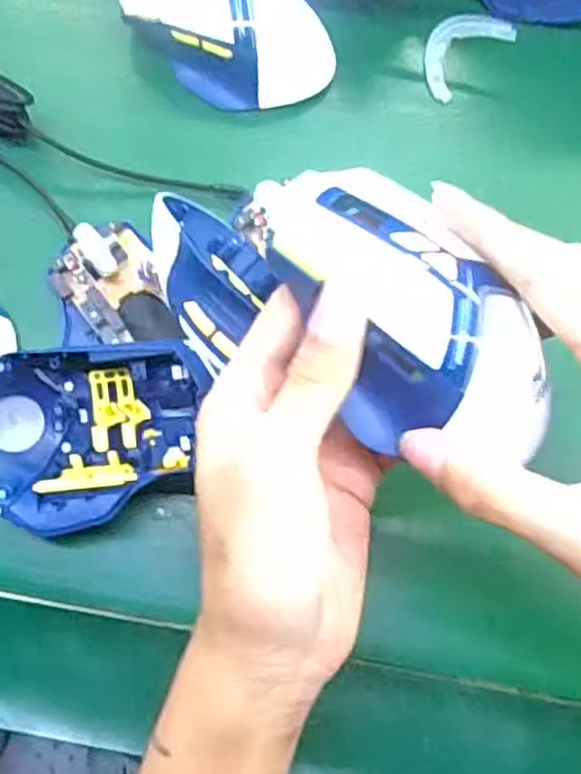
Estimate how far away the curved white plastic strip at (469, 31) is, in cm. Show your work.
Endpoints: (431, 95), (510, 22)
Physical span ≈ 6.0 cm
Span in the image = √((510 − 431)² + (95 − 22)²) = 108 px
Focal length ≈ 750 px
Depth = focal length × physical span / span in the image = 750 × 6.0 / 108 = 41.7 cm
